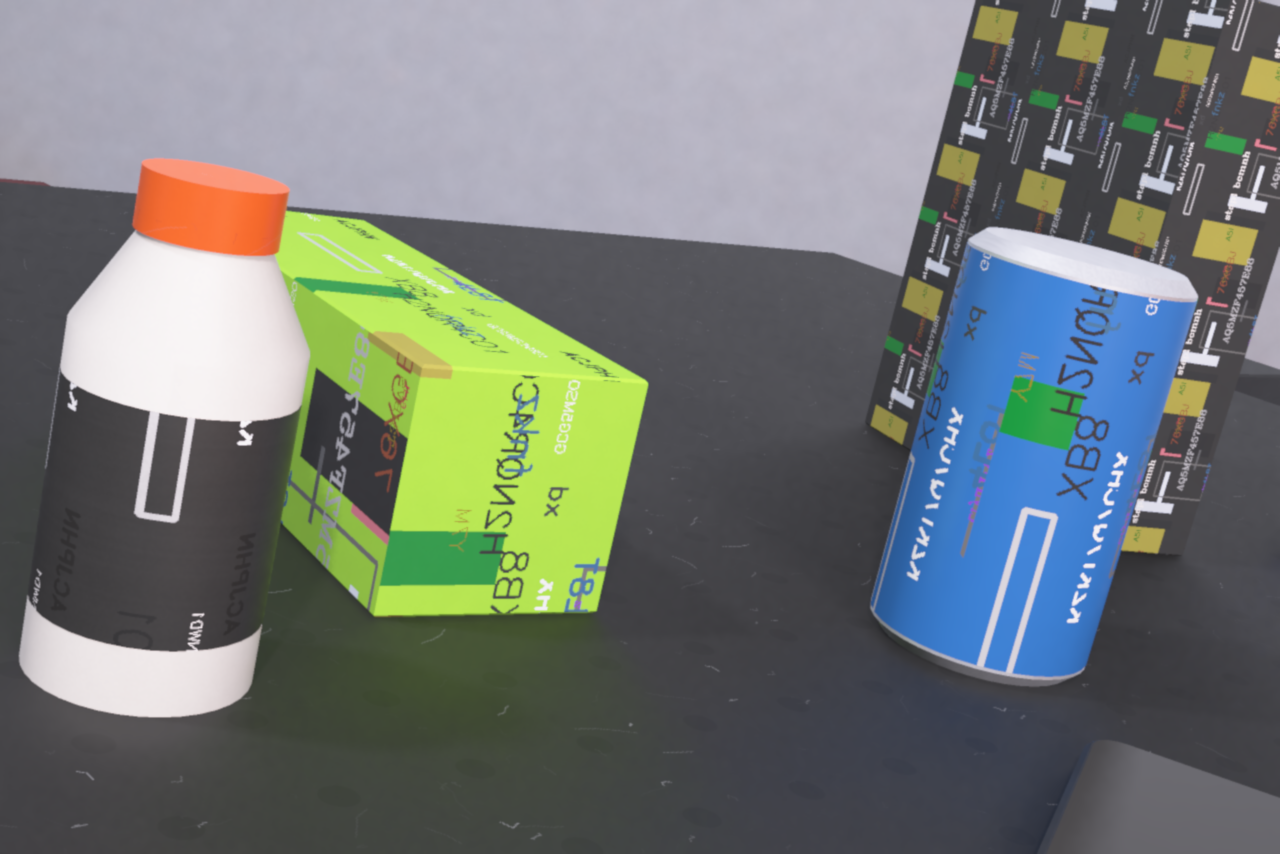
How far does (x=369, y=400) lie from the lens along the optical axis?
44.7cm

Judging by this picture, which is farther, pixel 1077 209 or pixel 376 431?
pixel 1077 209

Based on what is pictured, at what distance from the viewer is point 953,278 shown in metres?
0.739

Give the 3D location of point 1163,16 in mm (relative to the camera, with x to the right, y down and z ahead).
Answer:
(193, -151, 637)

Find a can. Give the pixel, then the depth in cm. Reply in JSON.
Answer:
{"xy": [1029, 455], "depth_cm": 47.6}

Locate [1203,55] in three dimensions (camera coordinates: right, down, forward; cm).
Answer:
(20.1, -13.2, 61.7)

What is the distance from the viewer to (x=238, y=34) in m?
3.488

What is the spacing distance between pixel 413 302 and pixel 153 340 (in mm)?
155

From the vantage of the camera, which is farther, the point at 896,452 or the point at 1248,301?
the point at 896,452

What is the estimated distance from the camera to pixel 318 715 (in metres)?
0.379

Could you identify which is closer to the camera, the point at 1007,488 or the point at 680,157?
the point at 1007,488

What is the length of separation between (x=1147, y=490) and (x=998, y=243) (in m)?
0.219

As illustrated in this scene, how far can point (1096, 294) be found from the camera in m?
0.464

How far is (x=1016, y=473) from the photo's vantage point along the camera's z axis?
478 mm

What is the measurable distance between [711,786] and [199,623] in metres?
0.118

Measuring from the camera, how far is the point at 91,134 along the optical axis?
3582mm

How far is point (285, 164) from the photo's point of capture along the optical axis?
3530 millimetres

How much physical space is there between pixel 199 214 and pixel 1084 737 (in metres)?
0.274
